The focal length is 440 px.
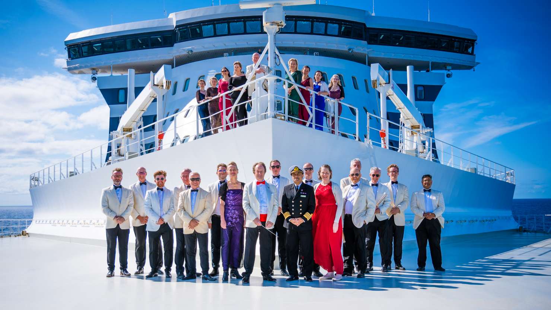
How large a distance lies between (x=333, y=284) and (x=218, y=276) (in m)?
1.76

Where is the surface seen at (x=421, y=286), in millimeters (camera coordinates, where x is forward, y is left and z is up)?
(5473, -1825, -1643)

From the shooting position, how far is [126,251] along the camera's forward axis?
6.77 m

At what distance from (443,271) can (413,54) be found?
51.2 ft

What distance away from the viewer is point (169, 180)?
10.1m

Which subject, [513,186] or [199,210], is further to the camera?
[513,186]

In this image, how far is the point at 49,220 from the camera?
17.9m

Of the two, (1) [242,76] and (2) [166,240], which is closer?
(2) [166,240]

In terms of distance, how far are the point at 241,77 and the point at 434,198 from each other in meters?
4.33

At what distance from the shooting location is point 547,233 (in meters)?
16.7

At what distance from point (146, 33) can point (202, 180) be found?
43.0 ft

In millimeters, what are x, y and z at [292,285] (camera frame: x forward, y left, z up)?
(5609, -222, -1674)

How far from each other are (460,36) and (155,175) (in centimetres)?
1909

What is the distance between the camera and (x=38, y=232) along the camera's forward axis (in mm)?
18531

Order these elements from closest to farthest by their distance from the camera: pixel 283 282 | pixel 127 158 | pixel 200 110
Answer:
pixel 283 282, pixel 200 110, pixel 127 158

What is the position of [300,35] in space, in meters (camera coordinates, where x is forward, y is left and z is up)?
(17.28, -0.98, 4.73)

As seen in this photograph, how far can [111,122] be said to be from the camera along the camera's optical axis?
20719 millimetres

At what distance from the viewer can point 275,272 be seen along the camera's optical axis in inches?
271

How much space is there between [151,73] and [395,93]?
8.03 metres

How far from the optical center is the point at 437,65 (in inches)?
867

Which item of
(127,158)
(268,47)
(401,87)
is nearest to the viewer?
(268,47)

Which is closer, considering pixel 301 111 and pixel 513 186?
pixel 301 111

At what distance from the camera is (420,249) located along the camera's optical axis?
701 cm
